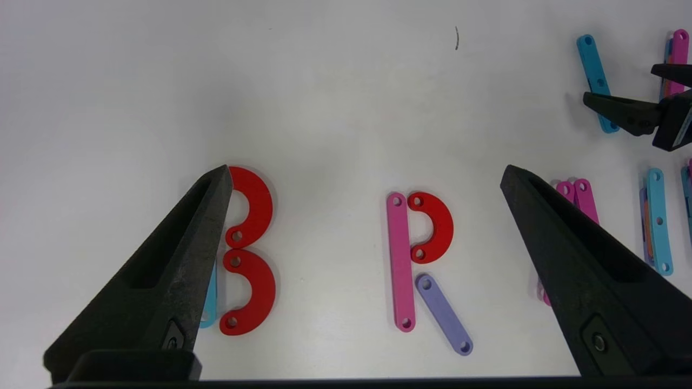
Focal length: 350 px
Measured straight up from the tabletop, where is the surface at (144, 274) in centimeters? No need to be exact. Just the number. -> 24
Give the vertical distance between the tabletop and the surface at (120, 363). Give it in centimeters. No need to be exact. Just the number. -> 26
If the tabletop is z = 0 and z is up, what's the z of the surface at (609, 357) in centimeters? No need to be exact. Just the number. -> 26
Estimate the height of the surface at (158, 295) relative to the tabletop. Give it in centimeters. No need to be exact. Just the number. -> 24
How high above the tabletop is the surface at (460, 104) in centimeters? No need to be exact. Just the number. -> 0
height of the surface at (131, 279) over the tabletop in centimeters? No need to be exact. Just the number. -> 24
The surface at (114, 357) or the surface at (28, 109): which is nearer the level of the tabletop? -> surface at (28, 109)
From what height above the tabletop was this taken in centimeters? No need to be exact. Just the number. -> 33
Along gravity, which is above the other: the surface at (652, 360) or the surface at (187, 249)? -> surface at (652, 360)
